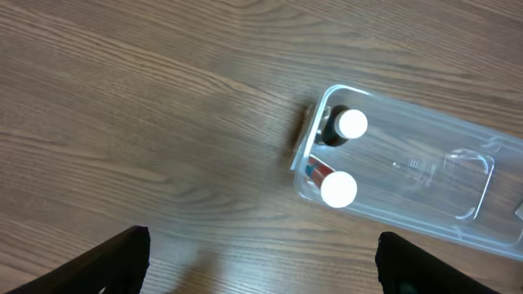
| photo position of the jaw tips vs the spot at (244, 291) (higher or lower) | Higher. |
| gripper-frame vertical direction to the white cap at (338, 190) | Down. |
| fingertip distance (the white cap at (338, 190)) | 16.9 centimetres. |
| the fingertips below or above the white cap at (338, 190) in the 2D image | Below. |
